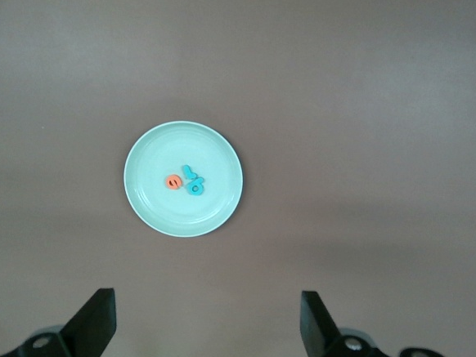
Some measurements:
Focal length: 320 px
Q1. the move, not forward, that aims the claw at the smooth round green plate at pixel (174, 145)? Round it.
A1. 8 centimetres left; 8 centimetres up

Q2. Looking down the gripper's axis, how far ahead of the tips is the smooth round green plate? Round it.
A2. approximately 38 centimetres

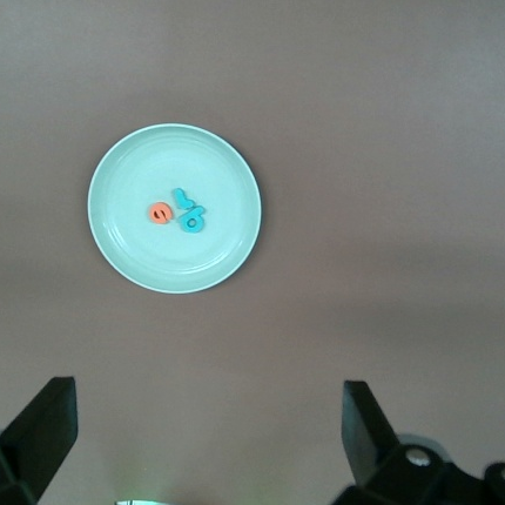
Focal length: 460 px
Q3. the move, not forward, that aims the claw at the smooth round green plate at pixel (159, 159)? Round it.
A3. 8 centimetres left; 9 centimetres up

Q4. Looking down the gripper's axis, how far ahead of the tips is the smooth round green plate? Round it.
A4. approximately 38 centimetres

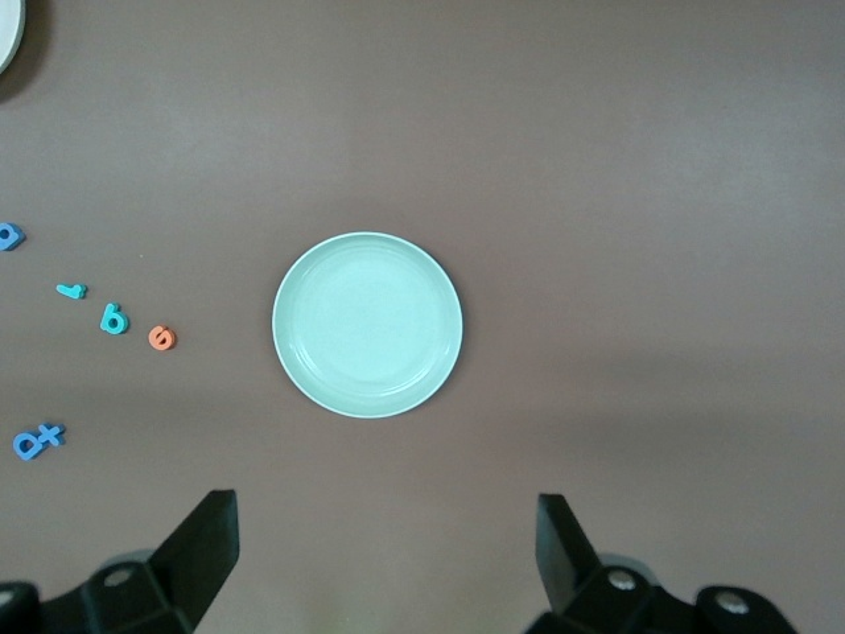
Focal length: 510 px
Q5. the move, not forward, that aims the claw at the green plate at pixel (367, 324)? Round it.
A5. 5 centimetres left; 1 centimetre up

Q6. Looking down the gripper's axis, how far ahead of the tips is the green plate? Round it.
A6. approximately 39 centimetres

